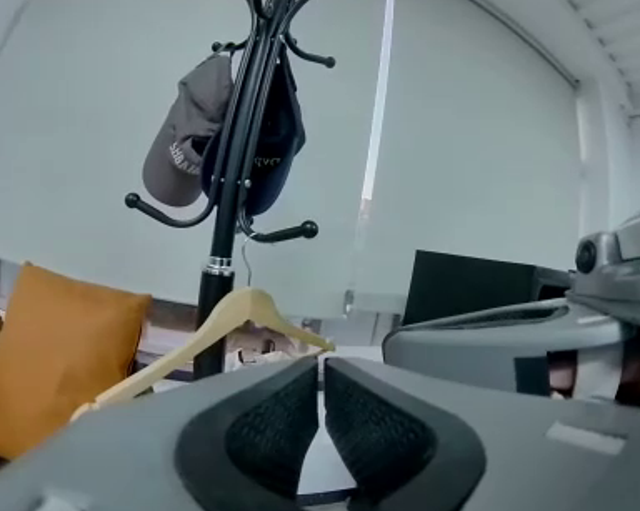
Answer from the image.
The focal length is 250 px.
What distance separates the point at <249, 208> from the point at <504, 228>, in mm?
I'd say 1249 millimeters.
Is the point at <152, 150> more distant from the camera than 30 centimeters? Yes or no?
Yes.
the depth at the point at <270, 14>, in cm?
Approximately 29.3 centimeters.
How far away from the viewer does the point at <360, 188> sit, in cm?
Roughly 86.2 centimeters.
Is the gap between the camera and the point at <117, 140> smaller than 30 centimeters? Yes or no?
No.
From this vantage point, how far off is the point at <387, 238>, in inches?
Estimated at 35.8 inches.
